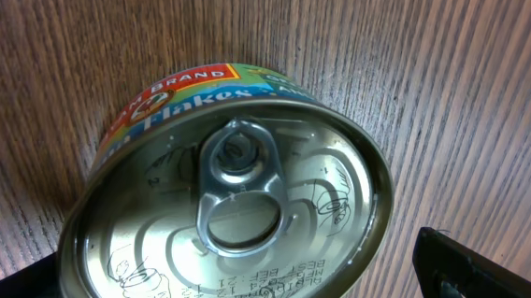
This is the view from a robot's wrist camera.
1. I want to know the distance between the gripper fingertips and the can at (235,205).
3.4cm.
